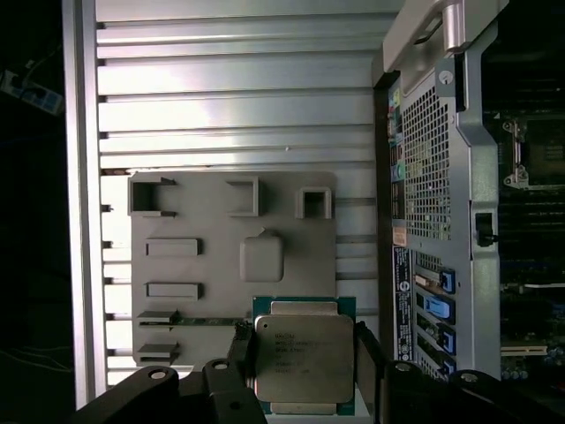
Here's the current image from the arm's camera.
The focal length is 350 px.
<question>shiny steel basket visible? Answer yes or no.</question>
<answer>no</answer>
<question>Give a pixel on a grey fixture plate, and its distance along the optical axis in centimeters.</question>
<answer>x=230, y=257, 37.1 cm</answer>
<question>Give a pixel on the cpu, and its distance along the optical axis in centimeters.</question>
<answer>x=302, y=358, 14.9 cm</answer>
